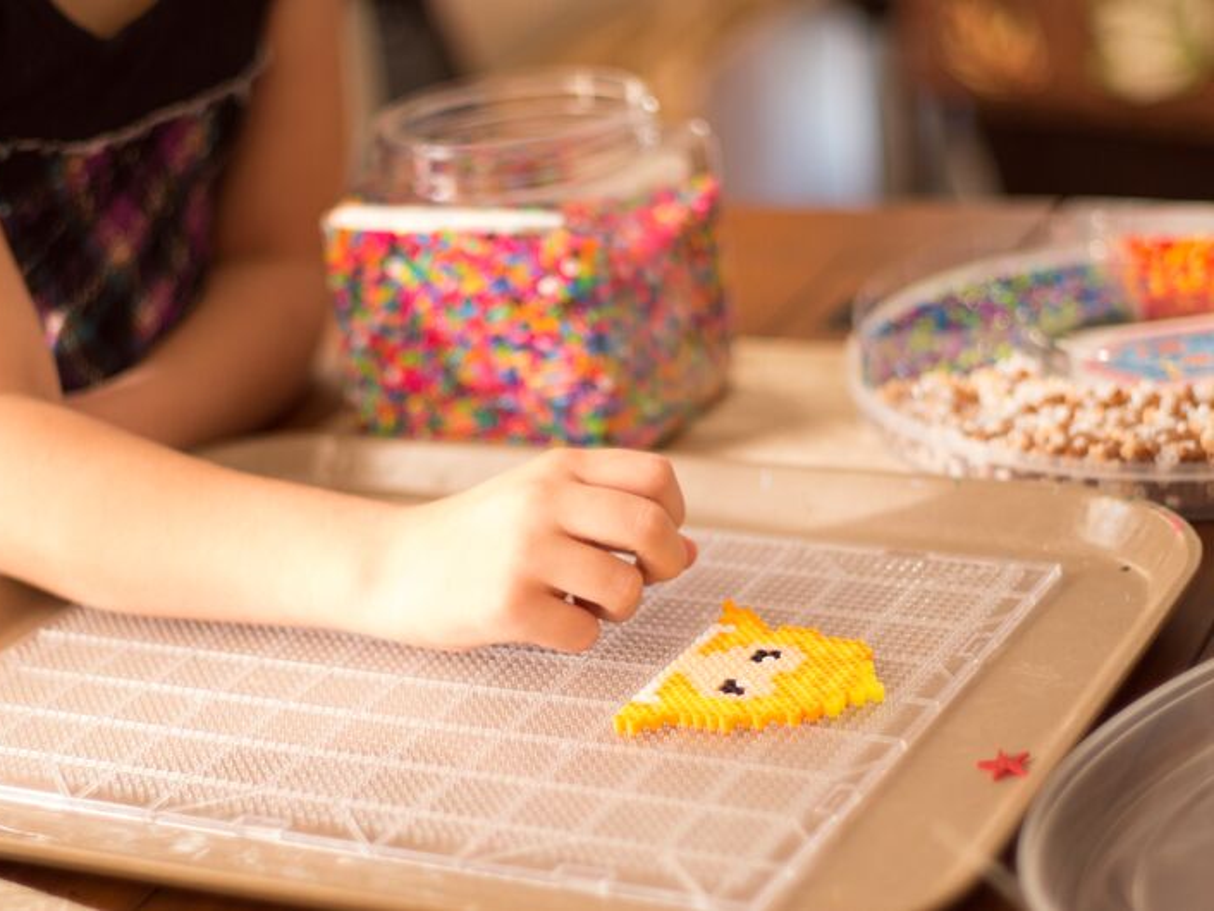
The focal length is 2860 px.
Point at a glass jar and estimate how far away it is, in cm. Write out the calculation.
Position in the image: (532, 265)
Edges: (332, 282), (714, 251)
Apparent size = √((714 − 332)² + (282 − 251)²) = 383 px
Actual size ≈ 16.0 cm
Distance = focal length × actual size ÷ apparent size = 2860 × 16.0 ÷ 383 = 119.5 cm
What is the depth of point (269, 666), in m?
1.003
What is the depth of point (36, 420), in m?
1.062
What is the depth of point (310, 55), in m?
1.383
